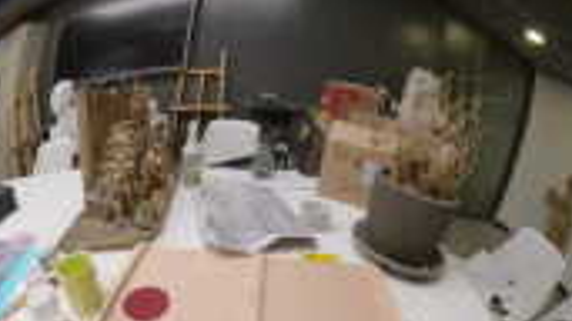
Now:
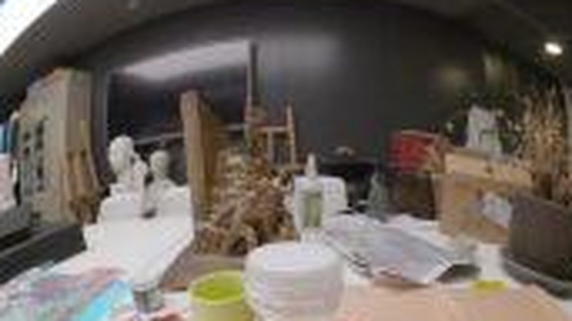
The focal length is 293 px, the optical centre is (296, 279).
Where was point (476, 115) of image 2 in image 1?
[418, 76]
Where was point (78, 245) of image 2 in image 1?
[11, 206]
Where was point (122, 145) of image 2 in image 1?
[64, 88]
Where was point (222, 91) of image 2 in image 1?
[162, 35]
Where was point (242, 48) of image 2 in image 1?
out of view
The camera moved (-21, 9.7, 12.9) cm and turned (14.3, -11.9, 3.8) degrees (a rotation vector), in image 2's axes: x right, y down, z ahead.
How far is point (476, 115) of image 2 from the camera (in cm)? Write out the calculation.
Same point in image 1: (418, 76)
Lens distortion: too large to triangulate
Depth by eye ≈ 173.1 cm
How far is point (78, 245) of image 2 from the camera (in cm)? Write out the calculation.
Same point in image 1: (11, 206)
Lens distortion: too large to triangulate
Depth by eye ≈ 76.1 cm
